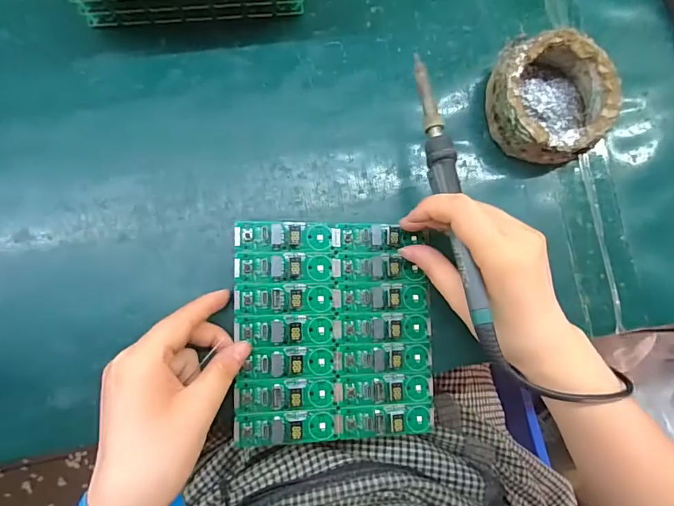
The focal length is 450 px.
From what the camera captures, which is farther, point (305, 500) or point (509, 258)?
point (305, 500)

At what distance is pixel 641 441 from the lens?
0.899 feet

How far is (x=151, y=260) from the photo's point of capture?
0.319 metres

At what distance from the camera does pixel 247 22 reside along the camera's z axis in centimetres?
34.6

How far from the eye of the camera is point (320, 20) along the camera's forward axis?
34.8 cm

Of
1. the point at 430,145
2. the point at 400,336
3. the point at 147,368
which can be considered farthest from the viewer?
the point at 400,336

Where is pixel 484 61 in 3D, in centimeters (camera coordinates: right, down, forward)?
(11.4, -14.7, 34.3)

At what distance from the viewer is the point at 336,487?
329 millimetres

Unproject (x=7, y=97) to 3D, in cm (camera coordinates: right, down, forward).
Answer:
(-22.0, -10.4, 32.5)

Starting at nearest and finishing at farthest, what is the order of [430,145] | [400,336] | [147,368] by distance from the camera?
1. [147,368]
2. [430,145]
3. [400,336]

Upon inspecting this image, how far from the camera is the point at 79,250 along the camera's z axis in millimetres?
315

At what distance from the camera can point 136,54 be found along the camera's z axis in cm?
33.9

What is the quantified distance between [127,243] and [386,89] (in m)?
0.217

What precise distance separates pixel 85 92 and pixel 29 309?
15.3cm

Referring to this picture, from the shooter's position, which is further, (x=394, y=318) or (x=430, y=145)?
(x=394, y=318)

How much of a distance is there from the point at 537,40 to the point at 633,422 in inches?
10.56

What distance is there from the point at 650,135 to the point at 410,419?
0.293m

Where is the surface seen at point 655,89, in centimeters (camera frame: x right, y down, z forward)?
(25.9, -13.2, 35.1)

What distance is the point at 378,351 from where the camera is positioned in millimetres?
311

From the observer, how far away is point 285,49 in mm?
343

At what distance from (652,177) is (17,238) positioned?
1.533 ft

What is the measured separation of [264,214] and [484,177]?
0.167m

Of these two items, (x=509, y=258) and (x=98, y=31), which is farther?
(x=98, y=31)
